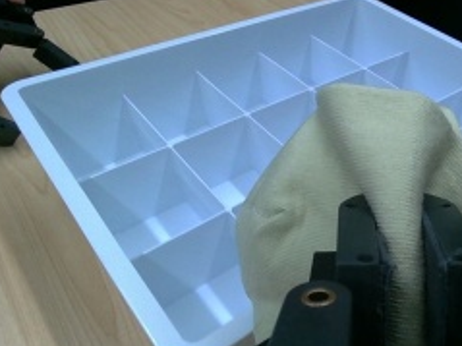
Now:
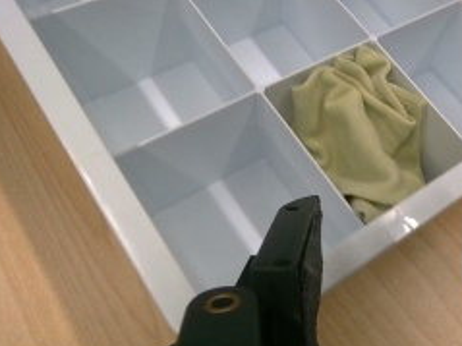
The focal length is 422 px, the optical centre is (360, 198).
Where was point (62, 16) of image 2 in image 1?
[96, 179]
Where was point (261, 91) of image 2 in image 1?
[230, 210]
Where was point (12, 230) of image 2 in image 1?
[44, 339]
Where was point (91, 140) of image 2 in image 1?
[113, 246]
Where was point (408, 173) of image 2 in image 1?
hidden
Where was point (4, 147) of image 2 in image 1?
[44, 278]
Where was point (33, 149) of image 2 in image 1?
[65, 277]
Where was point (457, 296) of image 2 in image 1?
out of view
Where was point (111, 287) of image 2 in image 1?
out of view
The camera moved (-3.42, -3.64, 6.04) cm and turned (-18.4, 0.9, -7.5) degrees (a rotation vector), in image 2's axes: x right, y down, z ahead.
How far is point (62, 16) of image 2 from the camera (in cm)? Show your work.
Match in image 1: (96, 179)
Lens distortion: small
With the camera's turn undone = (96, 179) rotated by (18.4, -0.9, 7.5) degrees = (78, -4)
Disparity in y = -4 - 16 = -20 px
Pixels from centre = -4 - 198 = -202 px
Depth = (focal length * move down - pixels from centre * move ahead) / disparity = (422 * (-3.64) - (-202) * 6.04) / (-20) = (-1536.08 - (-1220.08)) / (-20) = -316 / (-20) = 15.8 cm
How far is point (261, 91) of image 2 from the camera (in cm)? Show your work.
Match in image 1: (230, 210)
Lens distortion: small
With the camera's turn undone = (230, 210) rotated by (18.4, -0.9, 7.5) degrees = (225, 52)
Disparity in y = 52 - 91 = -39 px
Pixels from centre = 52 - 198 = -146 px
Depth = (focal length * move down - pixels from centre * move ahead) / disparity = (422 * (-3.64) - (-146) * 6.04) / (-39) = (-1536.08 - (-881.84)) / (-39) = -654.24 / (-39) = 16.8 cm
